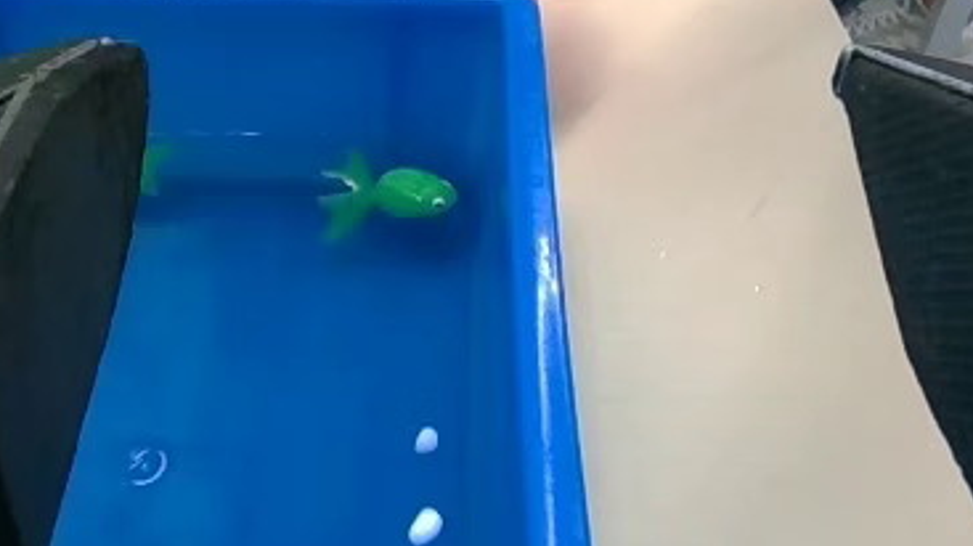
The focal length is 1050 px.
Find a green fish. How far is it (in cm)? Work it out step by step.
Location: (412, 197)
Opposite edges: (321, 201), (434, 175)
Size in the image = sqrt((434 - 321)^2 + (201 - 175)^2) = 116 px
True size ≈ 3.6 cm
Distance = focal length * true size / size in the image = 1050 * 3.6 / 116 = 32.6 cm
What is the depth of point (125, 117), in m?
0.092
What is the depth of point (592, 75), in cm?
40.7
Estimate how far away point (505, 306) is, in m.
0.224
